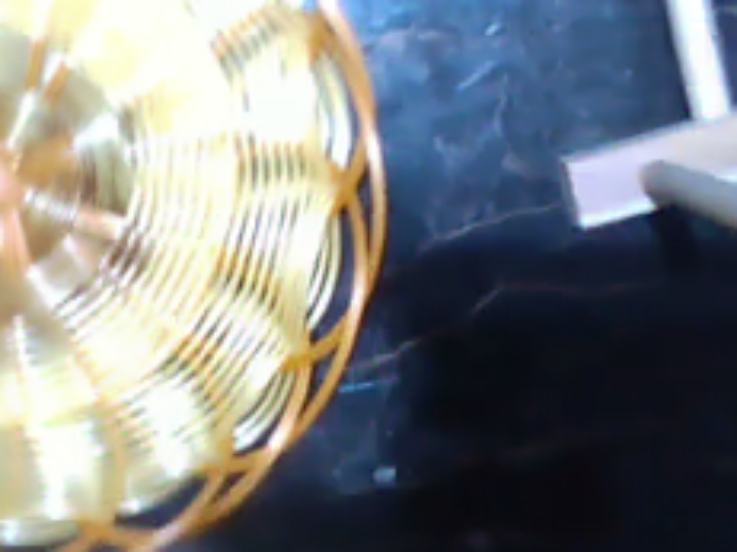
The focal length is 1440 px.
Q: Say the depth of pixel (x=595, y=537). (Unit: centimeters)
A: Maybe 43.1 cm.
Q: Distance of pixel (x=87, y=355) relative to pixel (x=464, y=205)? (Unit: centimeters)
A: roughly 11.5 cm
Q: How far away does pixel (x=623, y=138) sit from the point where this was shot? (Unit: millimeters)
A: I'd estimate 413 mm.
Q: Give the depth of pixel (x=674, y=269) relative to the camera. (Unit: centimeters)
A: About 42.0 cm.
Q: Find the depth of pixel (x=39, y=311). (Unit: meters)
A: Close to 0.405 m.
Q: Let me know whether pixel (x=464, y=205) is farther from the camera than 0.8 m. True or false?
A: False.
